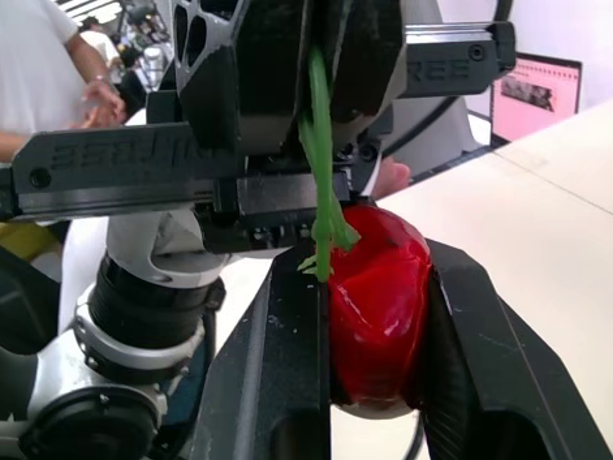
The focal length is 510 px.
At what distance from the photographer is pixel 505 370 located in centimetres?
6.0

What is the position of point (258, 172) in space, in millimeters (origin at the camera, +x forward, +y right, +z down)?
(101, -9, -11)

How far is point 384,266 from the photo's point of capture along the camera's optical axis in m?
0.074

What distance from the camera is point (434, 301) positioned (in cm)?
7.2

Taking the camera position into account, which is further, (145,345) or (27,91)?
(27,91)

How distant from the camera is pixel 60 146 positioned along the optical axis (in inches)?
4.07

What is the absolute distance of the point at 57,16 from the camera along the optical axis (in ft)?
3.858

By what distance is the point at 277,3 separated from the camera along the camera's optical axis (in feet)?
0.198

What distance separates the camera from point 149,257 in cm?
22.7

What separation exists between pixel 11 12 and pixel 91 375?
1096 mm

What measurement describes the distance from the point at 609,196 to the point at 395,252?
0.495 metres

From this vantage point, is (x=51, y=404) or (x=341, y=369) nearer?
(x=341, y=369)

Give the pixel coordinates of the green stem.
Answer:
(320,177)

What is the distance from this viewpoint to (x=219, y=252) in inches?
4.33

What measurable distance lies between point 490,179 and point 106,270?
1.578 feet

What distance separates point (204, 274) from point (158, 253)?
25mm

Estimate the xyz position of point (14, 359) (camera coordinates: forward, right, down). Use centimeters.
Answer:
(27.3, -15.4, 6.8)

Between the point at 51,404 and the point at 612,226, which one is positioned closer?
the point at 51,404
